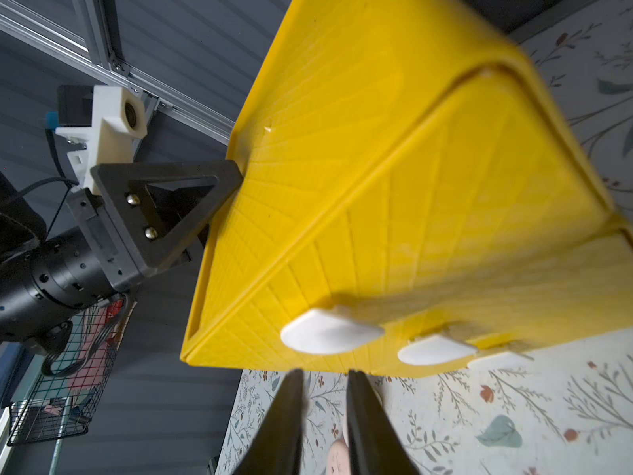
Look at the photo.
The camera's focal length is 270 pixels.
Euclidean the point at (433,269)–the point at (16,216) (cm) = 27
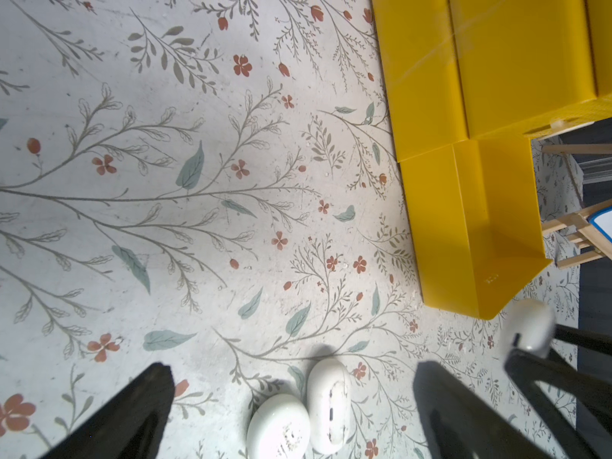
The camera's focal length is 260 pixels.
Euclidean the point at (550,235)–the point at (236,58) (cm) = 65
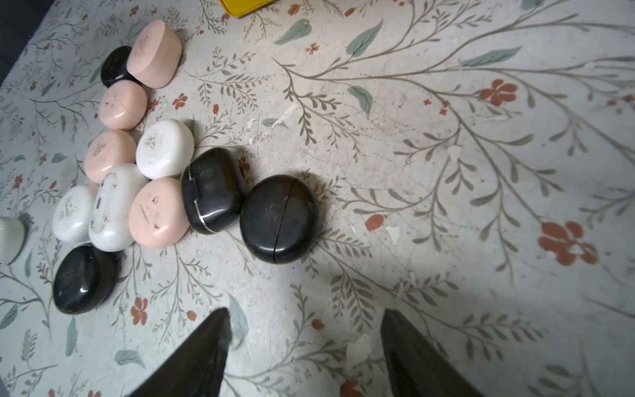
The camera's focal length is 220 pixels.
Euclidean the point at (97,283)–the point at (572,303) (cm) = 28
